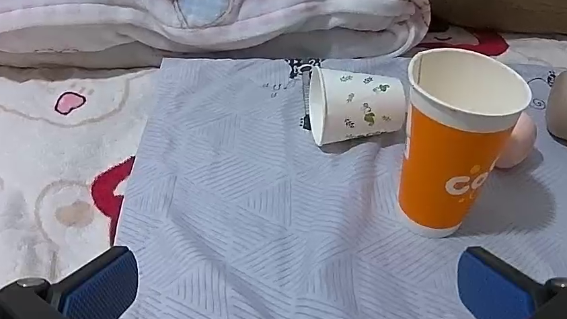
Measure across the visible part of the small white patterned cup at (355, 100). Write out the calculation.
Physical size ≈ 6.1 cm
Edges: (351, 71), (361, 138)
Size in the image = √((361 − 351)² + (138 − 71)²) = 68 px
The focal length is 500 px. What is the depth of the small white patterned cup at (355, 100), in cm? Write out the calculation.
Distance from the camera = focal length × physical size ÷ size in the image = 500 × 6.1 ÷ 68 = 44.9 cm
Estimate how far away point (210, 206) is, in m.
0.408
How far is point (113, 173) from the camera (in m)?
0.452
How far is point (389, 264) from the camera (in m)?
0.368
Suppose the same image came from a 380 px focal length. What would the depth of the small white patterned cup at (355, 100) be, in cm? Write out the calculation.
Distance from the camera = focal length × physical size ÷ size in the image = 380 × 6.1 ÷ 68 = 34.1 cm
